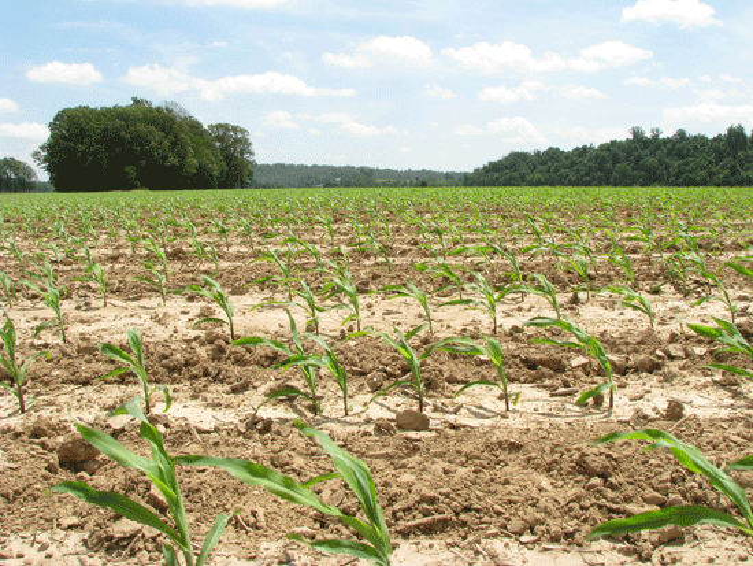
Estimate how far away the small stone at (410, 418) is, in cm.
201.8
